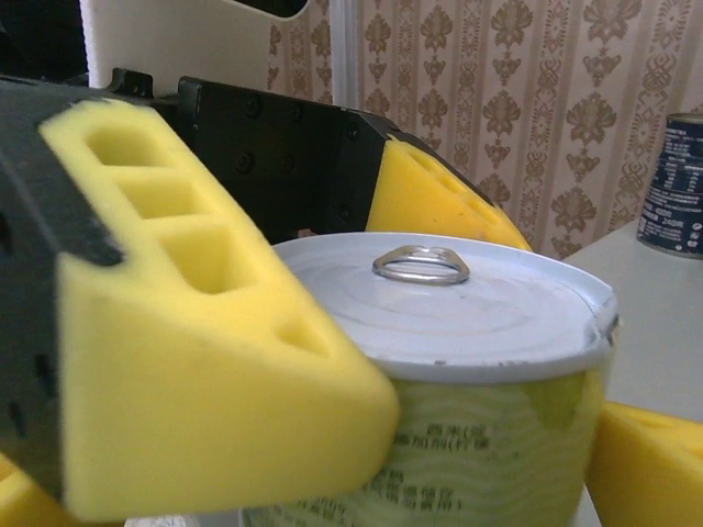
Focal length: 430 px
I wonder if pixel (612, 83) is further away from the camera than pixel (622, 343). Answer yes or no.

yes

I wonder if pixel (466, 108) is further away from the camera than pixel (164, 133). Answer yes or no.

yes

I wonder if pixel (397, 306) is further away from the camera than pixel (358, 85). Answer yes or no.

no

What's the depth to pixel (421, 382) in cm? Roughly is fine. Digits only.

5

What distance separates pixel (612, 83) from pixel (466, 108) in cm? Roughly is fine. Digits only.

23

